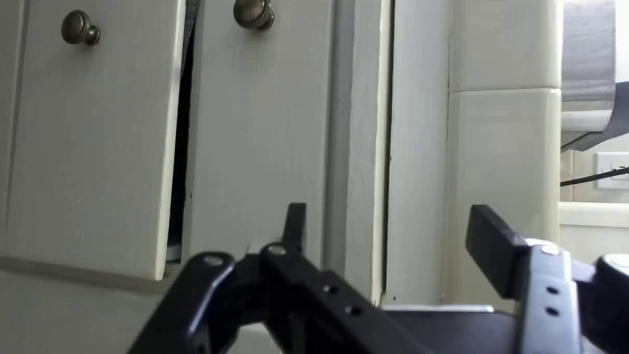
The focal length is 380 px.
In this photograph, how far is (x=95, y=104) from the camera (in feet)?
1.113

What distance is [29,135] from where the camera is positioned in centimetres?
36.7

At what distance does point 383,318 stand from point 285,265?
0.124 ft

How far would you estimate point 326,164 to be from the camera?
27.5 cm

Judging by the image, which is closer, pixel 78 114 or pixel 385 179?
pixel 385 179

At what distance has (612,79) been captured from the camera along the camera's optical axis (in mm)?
460

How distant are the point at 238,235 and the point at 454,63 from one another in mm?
198

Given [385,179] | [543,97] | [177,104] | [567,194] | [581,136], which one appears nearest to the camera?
[543,97]

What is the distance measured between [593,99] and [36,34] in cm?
62.6

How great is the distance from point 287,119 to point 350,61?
0.062m

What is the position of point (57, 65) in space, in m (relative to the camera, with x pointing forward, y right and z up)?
(0.361, -0.242, 0.105)

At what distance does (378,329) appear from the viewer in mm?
78

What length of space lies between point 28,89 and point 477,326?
0.441m

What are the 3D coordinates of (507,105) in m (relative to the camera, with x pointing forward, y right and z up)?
(0.240, 0.122, 0.045)

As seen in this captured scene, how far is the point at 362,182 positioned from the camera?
0.251 metres

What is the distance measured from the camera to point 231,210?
295mm

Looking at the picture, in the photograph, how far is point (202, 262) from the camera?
0.362 feet

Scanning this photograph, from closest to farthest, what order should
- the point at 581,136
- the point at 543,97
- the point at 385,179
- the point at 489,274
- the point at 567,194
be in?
the point at 489,274 → the point at 543,97 → the point at 385,179 → the point at 581,136 → the point at 567,194

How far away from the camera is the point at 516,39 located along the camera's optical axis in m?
0.241

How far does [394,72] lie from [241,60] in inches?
4.66

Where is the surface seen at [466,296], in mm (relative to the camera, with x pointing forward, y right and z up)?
(241, 97, -77)

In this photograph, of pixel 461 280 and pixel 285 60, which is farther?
pixel 285 60

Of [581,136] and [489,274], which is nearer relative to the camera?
[489,274]
